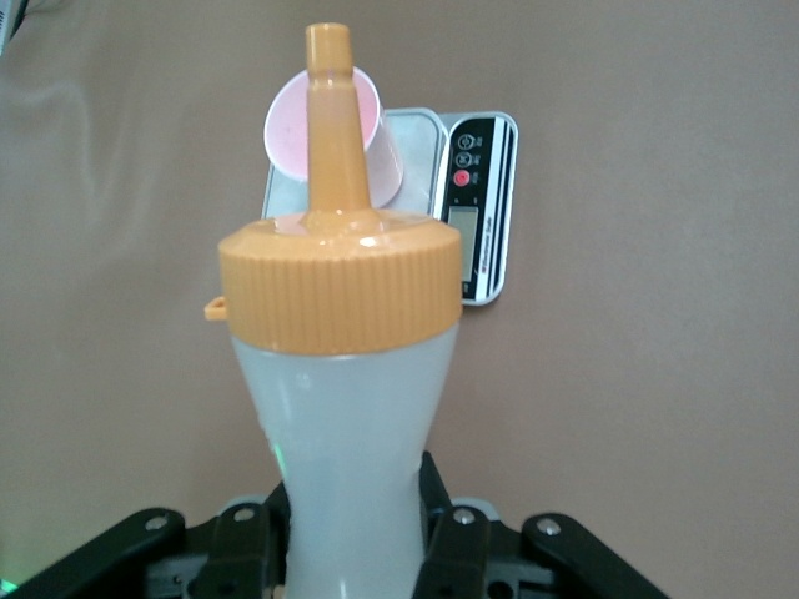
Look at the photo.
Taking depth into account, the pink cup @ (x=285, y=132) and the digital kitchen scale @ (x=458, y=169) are 13.3 centimeters apart.
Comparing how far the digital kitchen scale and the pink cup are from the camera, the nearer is the pink cup.
